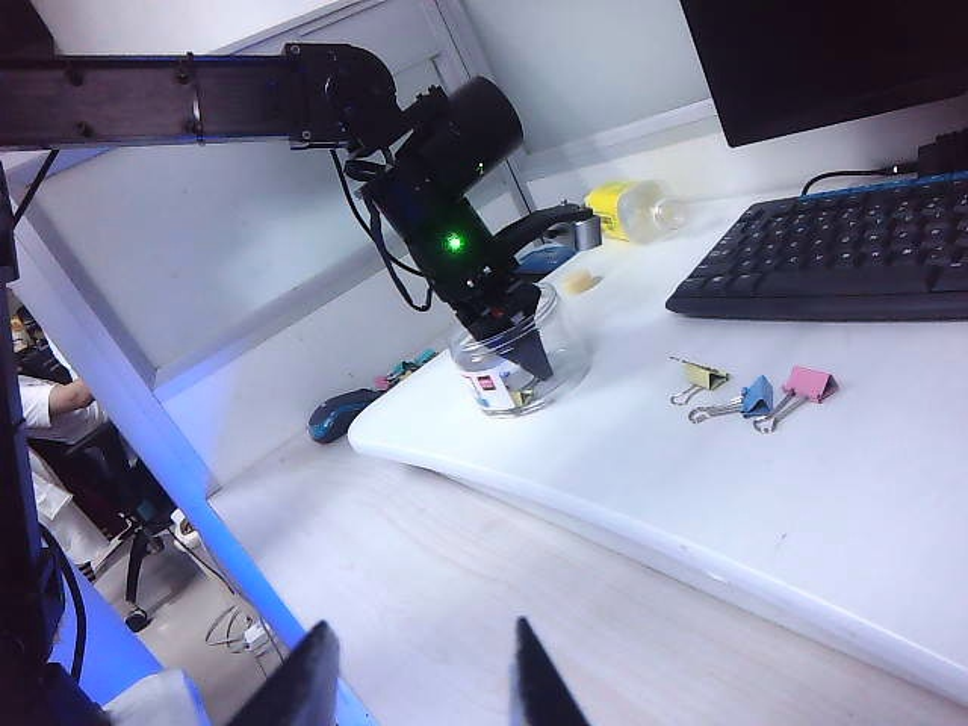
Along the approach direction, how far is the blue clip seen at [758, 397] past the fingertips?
0.267 m
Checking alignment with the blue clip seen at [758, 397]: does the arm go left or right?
right
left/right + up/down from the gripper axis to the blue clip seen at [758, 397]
0.156 m right / 0.143 m down
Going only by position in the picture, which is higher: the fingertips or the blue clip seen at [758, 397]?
the blue clip seen at [758, 397]
